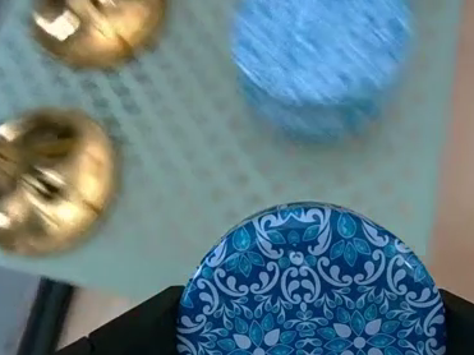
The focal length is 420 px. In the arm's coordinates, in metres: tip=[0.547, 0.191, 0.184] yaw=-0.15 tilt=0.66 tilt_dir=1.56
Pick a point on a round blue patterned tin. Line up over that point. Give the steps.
Round blue patterned tin: at (309, 339)
Where the gripper would land: (303, 306)
Offset right in the image ≈ 0.001 m
Offset up in the image ≈ -0.010 m
Image right, in the arm's axes = (cos(yaw), sin(yaw)) = (cos(-0.15), sin(-0.15)) = (0.989, -0.149)
Image up, in the arm's axes = (-sin(yaw), cos(yaw)) = (0.149, 0.989)
Move = offset right × image right + offset up × image up = 0.001 × (0.989, -0.149) + (-0.010) × (0.149, 0.989) = (-0.001, -0.010) m
New position = tip + move = (0.547, 0.191) + (-0.001, -0.010) = (0.546, 0.181) m
Distance to move = √((-0.001)² + (-0.010)²) = 0.010 m
Lined up before the move (within 0.02 m)? 0.010 < 0.02, so yes
